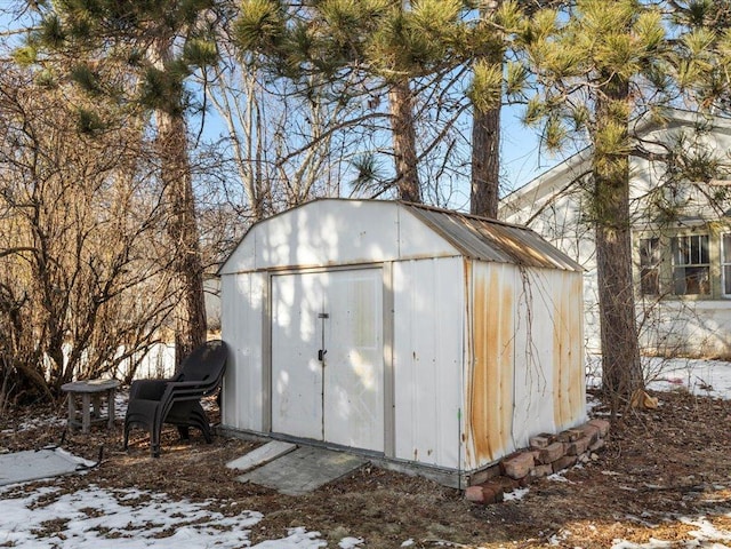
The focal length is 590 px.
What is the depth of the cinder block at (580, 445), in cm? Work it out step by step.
Edge pixels: (567, 451), (591, 442)
Physical span: about 23.0 cm
Apparent span = sqrt((591 - 567)^2 + (451 - 442)^2) = 26 px
Depth = focal length * physical span / apparent span = 590 * 23.0 / 26 = 521.9 cm
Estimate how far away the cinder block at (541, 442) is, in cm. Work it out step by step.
Edge pixels: (529, 445), (554, 438)
Physical span: about 22.0 cm
Apparent span = sqrt((554 - 529)^2 + (445 - 438)^2) = 26 px
Depth = focal length * physical span / apparent span = 590 * 22.0 / 26 = 499.2 cm
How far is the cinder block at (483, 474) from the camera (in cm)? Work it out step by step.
Edge pixels: (470, 481), (500, 469)
Physical span: about 24.3 cm
Apparent span = sqrt((500 - 470)^2 + (481 - 469)^2) = 32 px
Depth = focal length * physical span / apparent span = 590 * 24.3 / 32 = 448.0 cm
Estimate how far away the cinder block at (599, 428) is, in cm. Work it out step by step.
Edge pixels: (590, 420), (604, 436)
Physical span: about 21.7 cm
Apparent span = sqrt((604 - 590)^2 + (436 - 420)^2) = 21 px
Depth = focal length * physical span / apparent span = 590 * 21.7 / 21 = 609.7 cm
